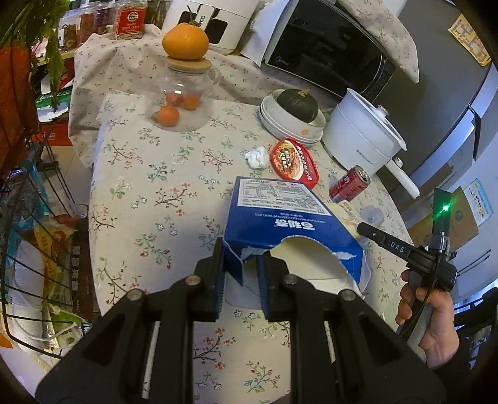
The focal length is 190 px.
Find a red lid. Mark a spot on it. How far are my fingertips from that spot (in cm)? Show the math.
Where the fingertips would meet: at (240, 245), depth ≈ 13.1 cm
Red lid: at (293, 163), depth ≈ 35.4 cm
Forward = object depth − fingertip depth = 35.4 − 13.1 = 22.3 cm
Right of the fingertips ≈ 10.0 cm
Down from the fingertips ≈ -9.8 cm
Total distance = √(forward² + right² + down²) = √(22.3² + 10.0² + (-9.8)²) = 26.3 cm
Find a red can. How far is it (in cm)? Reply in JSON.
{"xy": [355, 180], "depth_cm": 31.7}
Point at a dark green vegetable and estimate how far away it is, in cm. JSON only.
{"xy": [296, 101], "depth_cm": 36.9}
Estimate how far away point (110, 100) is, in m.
0.31
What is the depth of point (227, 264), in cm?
10.1
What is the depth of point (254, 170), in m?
0.34
